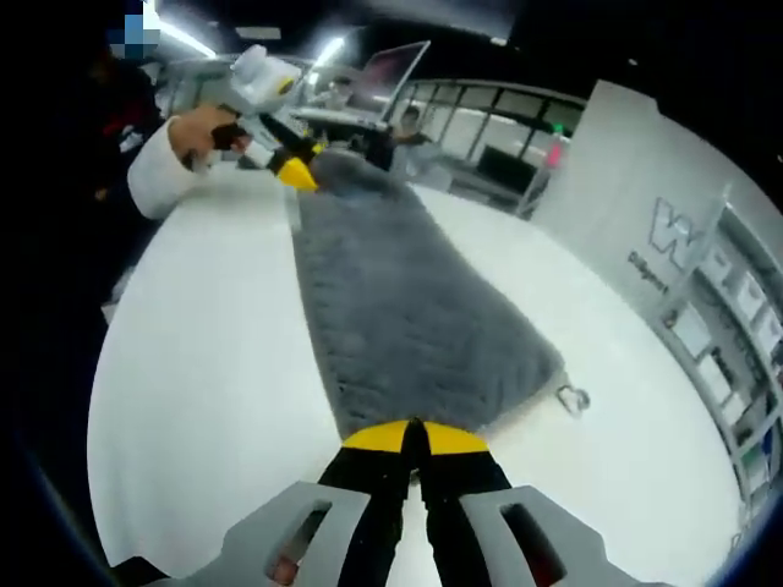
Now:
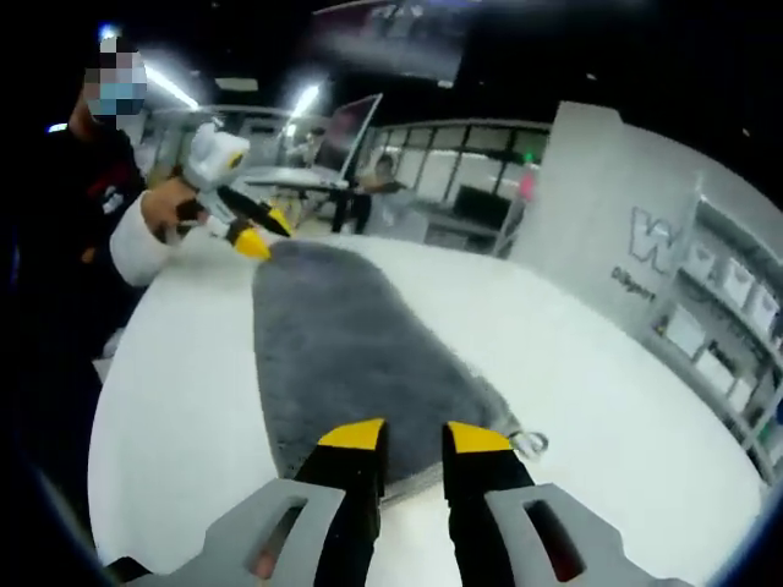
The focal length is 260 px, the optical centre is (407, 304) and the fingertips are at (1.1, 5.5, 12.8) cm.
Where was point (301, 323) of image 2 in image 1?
[356, 251]
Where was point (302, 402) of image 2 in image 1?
[364, 336]
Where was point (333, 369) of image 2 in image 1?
[393, 302]
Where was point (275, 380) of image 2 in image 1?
[331, 310]
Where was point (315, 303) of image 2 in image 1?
[368, 233]
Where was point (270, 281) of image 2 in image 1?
[323, 205]
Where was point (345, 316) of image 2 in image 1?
[399, 250]
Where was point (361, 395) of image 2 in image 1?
[425, 330]
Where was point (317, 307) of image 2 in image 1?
[371, 237]
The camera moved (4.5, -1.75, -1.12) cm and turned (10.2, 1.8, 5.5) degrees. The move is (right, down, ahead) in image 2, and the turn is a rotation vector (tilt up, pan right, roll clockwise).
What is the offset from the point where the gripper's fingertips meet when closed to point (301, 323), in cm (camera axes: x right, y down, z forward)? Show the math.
Same point in image 1: (356, 251)
Lens distortion: too large to triangulate
Estimated depth ~ 23.2 cm
Right of the camera ~ -10.1 cm
Down from the camera ~ 1.8 cm
Offset = (right, down, depth) - fingertips = (-10.1, 1.8, 23.2) - (1.1, 5.5, 12.8) = (-11.2, -3.7, 10.4) cm
Is that point where the fingertips would close? no
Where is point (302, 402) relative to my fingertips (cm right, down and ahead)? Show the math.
Same point in image 1: (364, 336)
Lens distortion: too large to triangulate
Estimated depth ~ 16.5 cm
Right of the camera ~ -7.5 cm
Down from the camera ~ 7.0 cm
Offset = (right, down, depth) - fingertips = (-7.5, 7.0, 16.5) - (1.1, 5.5, 12.8) = (-8.6, 1.5, 3.7) cm
Is that point where the fingertips would close? no
